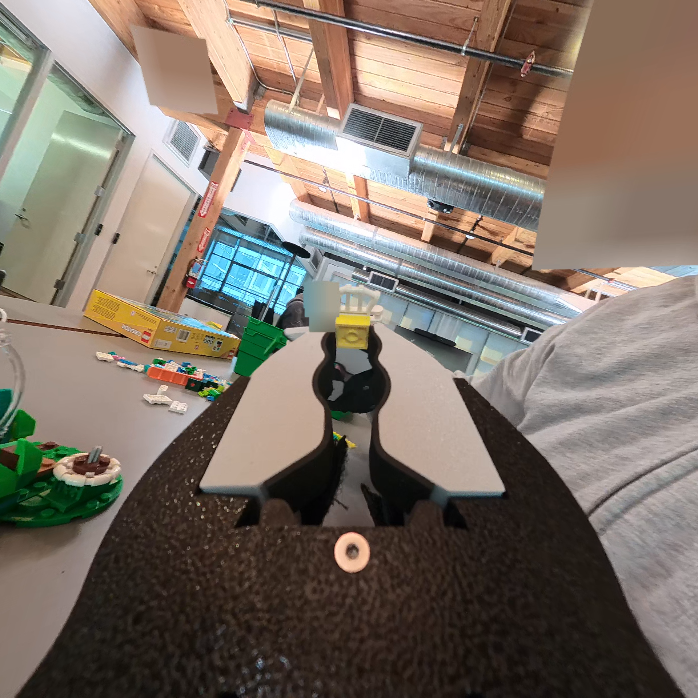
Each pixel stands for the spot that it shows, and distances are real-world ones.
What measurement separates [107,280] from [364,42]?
420.0 centimetres

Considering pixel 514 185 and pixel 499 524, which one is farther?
pixel 514 185

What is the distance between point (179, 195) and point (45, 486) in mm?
5687

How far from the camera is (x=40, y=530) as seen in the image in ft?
0.445

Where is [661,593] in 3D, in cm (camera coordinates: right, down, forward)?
(15.7, 12.3, 14.7)

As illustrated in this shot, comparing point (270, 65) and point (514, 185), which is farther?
point (270, 65)

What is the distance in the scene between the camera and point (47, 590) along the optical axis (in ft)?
0.374

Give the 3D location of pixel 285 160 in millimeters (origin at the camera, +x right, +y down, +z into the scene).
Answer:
(-982, -2934, 4559)

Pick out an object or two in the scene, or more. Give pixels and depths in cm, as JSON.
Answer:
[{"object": "grey table", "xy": [87, 377], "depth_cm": 31.7}, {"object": "grey sleeve", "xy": [604, 434], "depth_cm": 24.5}, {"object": "small yellow brick", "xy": [352, 332], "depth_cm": 13.4}, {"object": "yellow box", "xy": [158, 328], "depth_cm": 56.0}, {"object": "green bin", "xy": [257, 345], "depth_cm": 63.8}]

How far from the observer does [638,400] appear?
24.9cm

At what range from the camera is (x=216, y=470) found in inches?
2.61

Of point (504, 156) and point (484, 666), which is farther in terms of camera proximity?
point (504, 156)

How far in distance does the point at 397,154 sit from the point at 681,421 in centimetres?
281.0

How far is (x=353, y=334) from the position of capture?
0.445 ft

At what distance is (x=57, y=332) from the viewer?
0.433 m

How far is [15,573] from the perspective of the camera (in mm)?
115

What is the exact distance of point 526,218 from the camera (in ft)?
8.694

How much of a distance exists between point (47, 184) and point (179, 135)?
5.709ft
